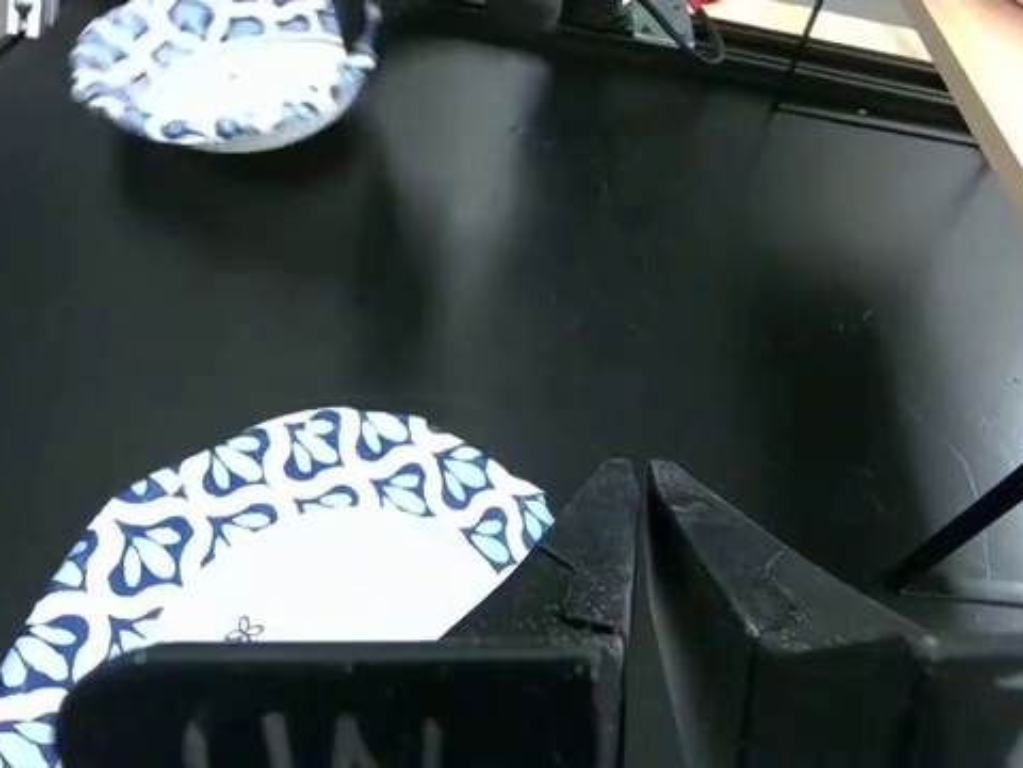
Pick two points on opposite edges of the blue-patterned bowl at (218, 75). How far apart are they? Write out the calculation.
Real size ≈ 16.5 cm
Opposite edges: (73, 76), (365, 76)
Apparent size = 365 − 73 = 292 px
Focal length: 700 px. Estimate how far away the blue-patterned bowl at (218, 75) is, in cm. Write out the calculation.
Distance from the camera = focal length × real size / apparent size = 700 × 16.5 / 292 = 39.6 cm
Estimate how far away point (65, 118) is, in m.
0.415
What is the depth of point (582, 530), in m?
0.080
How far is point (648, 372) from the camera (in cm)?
36.8
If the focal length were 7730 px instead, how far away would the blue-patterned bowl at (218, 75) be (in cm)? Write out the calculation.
Distance from the camera = focal length × real size / apparent size = 7730 × 16.5 / 292 = 436.8 cm
